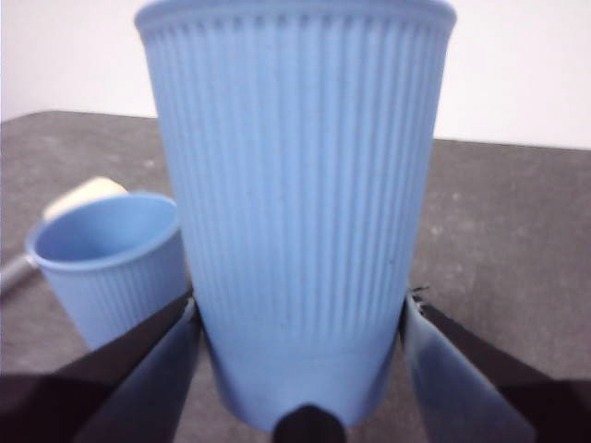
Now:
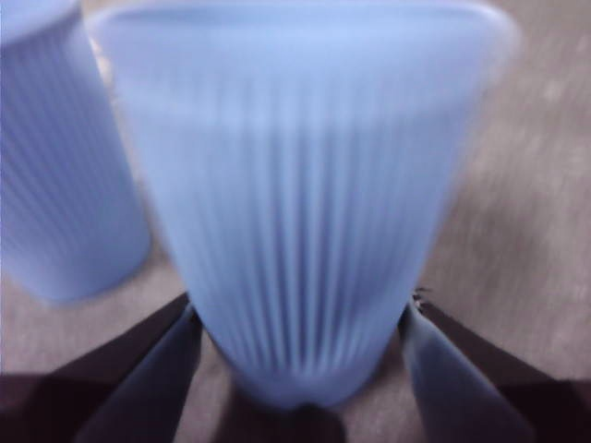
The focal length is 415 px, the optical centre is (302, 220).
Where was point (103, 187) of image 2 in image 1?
hidden
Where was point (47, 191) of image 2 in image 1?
hidden
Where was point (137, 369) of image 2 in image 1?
on the gripper
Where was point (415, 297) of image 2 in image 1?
on the gripper
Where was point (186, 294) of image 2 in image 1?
on the gripper
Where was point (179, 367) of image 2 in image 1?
on the gripper
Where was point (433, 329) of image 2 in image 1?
on the gripper
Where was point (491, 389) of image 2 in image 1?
on the gripper
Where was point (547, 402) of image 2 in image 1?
on the gripper
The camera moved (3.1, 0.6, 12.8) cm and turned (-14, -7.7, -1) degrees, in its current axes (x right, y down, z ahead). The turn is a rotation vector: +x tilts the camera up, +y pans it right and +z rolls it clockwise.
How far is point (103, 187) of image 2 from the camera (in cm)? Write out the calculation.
In image 1: hidden, so can't triangulate
Depth ≈ 15.3 cm
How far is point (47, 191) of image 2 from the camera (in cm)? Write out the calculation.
In image 1: hidden, so can't triangulate
Depth ≈ 13.7 cm
